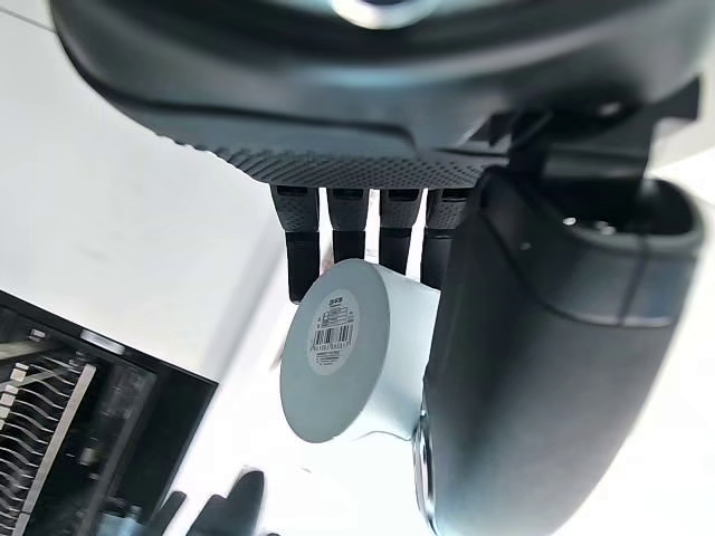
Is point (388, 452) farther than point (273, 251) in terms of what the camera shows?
No

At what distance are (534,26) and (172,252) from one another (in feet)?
1.950

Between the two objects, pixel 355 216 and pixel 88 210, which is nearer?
pixel 355 216

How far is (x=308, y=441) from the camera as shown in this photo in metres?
0.099

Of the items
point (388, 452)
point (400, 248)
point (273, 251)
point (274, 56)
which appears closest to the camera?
point (274, 56)

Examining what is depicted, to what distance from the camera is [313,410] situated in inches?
4.10

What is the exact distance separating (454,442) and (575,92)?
0.058 metres

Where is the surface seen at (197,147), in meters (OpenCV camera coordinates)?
(-0.032, -0.025, 0.061)

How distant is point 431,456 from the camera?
0.232 feet

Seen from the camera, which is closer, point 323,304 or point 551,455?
point 551,455

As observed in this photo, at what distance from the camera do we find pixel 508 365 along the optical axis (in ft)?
0.158

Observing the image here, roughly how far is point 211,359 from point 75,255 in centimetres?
27.0

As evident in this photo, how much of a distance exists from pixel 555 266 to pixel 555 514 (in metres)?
0.050

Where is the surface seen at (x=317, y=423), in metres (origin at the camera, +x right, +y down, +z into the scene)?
(-0.017, 0.042, 0.100)

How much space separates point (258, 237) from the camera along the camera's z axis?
1.735 feet

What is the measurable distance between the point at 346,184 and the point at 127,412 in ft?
2.068

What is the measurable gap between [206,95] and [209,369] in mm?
558

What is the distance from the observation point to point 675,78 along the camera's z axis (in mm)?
44

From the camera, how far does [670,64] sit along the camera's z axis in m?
0.042

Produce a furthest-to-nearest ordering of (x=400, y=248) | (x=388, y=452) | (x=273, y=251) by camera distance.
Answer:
1. (x=273, y=251)
2. (x=400, y=248)
3. (x=388, y=452)

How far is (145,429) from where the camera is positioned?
1.754 ft

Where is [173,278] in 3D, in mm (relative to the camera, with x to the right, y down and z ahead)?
(-319, -11, 527)

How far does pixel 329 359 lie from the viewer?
0.356ft
